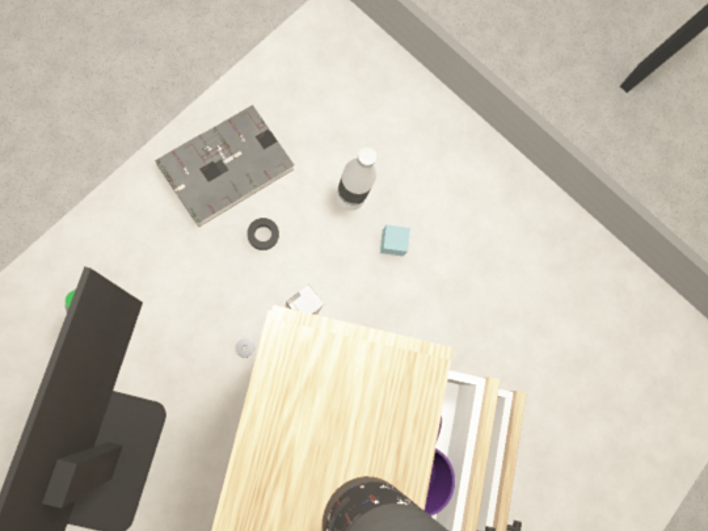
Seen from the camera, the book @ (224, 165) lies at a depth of 47.9 inches.
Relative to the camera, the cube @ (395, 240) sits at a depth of 47.8 inches.
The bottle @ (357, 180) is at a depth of 43.5 inches.
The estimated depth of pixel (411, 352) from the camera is 26.8 inches.
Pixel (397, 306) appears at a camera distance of 48.8 inches.
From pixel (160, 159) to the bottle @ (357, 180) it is 15.1 inches.
